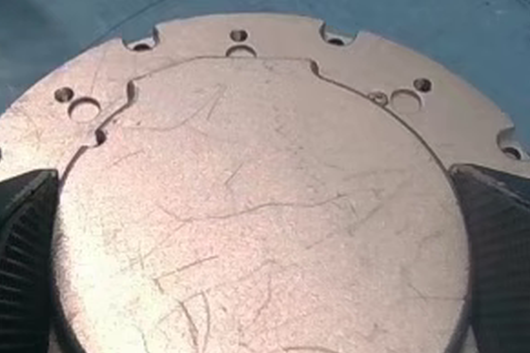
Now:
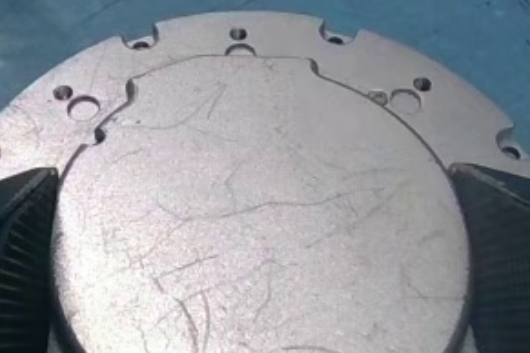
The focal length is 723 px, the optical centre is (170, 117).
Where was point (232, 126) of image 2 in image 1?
moved
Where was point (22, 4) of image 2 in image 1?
[30, 30]
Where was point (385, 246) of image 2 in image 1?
moved
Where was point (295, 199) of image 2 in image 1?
moved
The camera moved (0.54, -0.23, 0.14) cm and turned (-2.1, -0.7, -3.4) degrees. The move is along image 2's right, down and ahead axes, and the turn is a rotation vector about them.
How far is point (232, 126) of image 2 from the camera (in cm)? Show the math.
In image 1: it moved, so can't triangulate
Estimated depth ≈ 10.6 cm
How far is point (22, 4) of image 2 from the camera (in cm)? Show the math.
In image 1: (30, 30)
Lens distortion: small
With the camera's turn undone = (30, 30) rotated by (2.1, 0.7, 3.4) degrees = (45, -5)
Shift in x = 45 - 22 = 23 px
Pixels from centre = 45 - 170 = -125 px
Depth = (focal length * move right - pixels from centre * move ahead) / shift = (723 * 0.54 - (-125) * 0.14) / 23 = (390.42 - (-17.5)) / 23 = 407.92 / 23 = 17.7 cm
